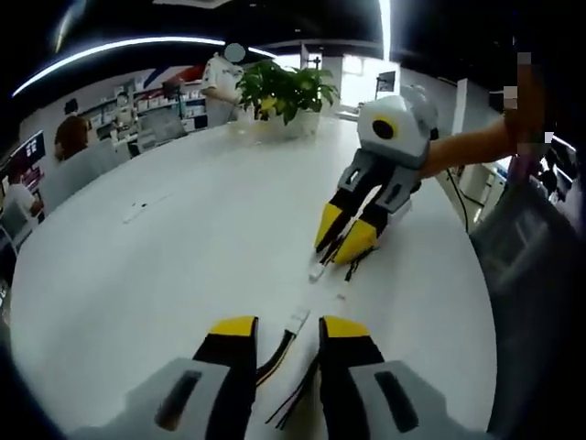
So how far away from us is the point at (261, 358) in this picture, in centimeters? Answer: Approximately 12.2 cm.
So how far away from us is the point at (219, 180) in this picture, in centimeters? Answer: Approximately 37.2 cm.
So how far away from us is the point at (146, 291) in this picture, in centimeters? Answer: Approximately 15.7 cm.
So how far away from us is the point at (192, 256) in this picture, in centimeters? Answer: Approximately 20.5 cm.
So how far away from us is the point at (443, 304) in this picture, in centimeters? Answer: Approximately 15.2 cm.
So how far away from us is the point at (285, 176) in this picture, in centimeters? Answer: Approximately 38.8 cm.
